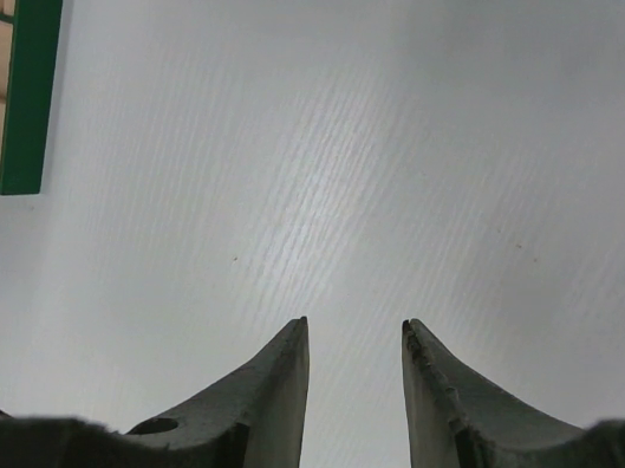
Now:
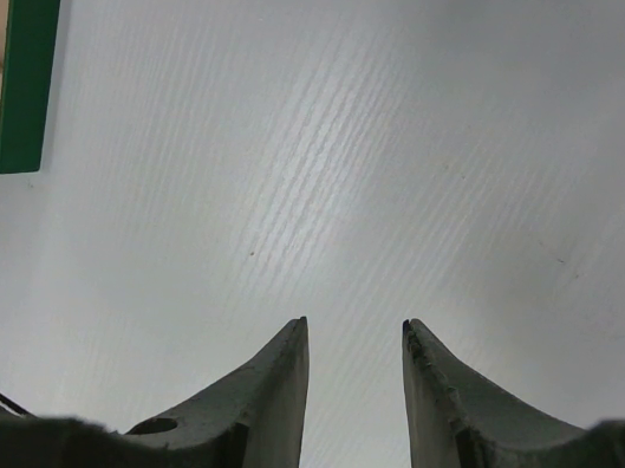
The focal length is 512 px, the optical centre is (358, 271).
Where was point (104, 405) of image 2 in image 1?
[101, 416]
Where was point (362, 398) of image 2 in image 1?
[343, 392]
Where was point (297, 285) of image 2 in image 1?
[277, 285]
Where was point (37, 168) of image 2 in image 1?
[37, 190]
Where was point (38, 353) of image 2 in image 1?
[38, 369]
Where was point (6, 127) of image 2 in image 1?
[8, 152]
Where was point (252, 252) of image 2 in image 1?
[235, 256]
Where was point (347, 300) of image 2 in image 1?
[325, 297]
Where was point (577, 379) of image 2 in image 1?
[543, 360]
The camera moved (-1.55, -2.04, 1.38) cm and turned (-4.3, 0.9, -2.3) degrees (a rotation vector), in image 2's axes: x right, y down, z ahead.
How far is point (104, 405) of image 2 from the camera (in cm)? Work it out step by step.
In image 1: (101, 416)
Lens distortion: small
With the camera's turn undone = (101, 416) rotated by (4.3, -0.9, 2.3) degrees = (91, 366)
Disparity in y = 366 − 405 = -39 px
Pixels from centre = 366 − 271 = 95 px
Depth = (focal length × move down − pixels from centre × move ahead) ÷ disparity = (512 × (-2.04) − 95 × 1.38) ÷ (-39) = (-1044.48 − 131.1) ÷ (-39) = -1175.58 ÷ (-39) = 30.1 cm
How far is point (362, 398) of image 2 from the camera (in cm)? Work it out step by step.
In image 1: (343, 392)
Lens distortion: small
With the camera's turn undone = (343, 392) rotated by (4.3, -0.9, 2.3) degrees = (331, 351)
Disparity in y = 351 − 398 = -47 px
Pixels from centre = 351 − 271 = 80 px
Depth = (focal length × move down − pixels from centre × move ahead) ÷ disparity = (512 × (-2.04) − 80 × 1.38) ÷ (-47) = (-1044.48 − 110.4) ÷ (-47) = -1154.88 ÷ (-47) = 24.6 cm
